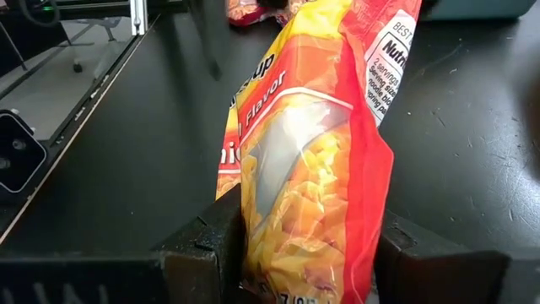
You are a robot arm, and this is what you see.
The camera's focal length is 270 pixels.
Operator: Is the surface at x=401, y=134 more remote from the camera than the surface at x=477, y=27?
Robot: no
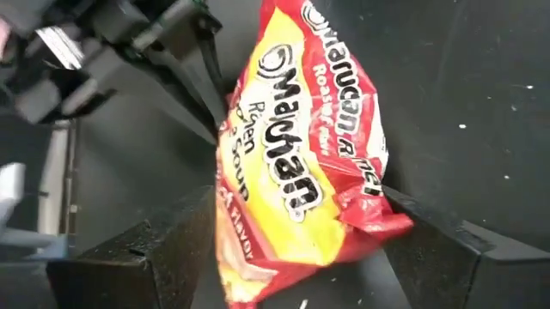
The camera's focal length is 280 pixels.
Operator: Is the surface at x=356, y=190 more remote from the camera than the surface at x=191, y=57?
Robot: no
